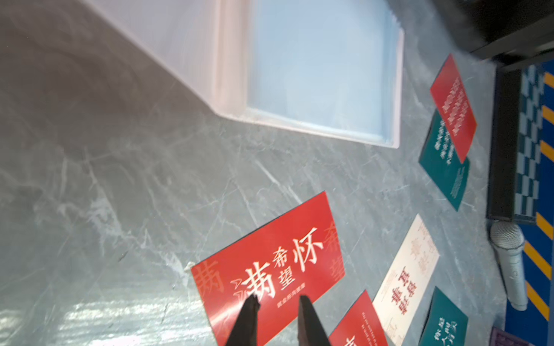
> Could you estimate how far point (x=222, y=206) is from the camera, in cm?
19.9 centimetres.
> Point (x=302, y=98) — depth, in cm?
23.0 centimetres.
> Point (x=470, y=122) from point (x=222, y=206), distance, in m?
0.459 metres.
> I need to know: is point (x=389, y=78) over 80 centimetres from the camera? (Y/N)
N.
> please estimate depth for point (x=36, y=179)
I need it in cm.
14.1 centimetres.
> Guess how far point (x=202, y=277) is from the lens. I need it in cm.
19.2 centimetres.
